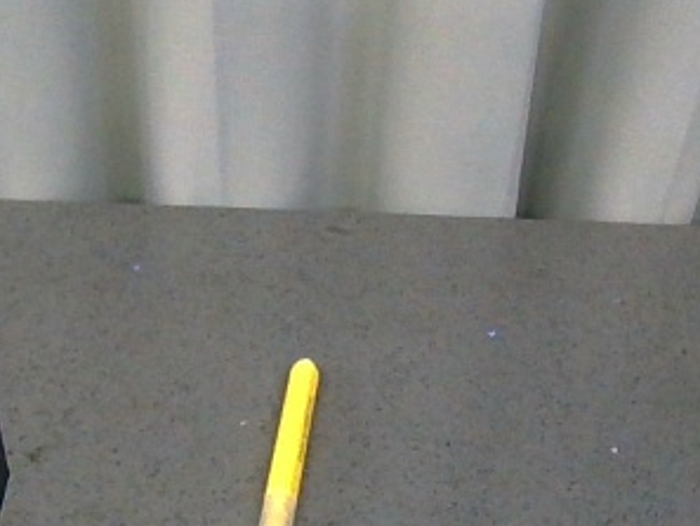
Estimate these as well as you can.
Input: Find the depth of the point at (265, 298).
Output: 57.9 cm.
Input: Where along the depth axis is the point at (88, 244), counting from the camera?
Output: 61.7 cm.
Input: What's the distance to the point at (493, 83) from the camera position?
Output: 62.7 cm.
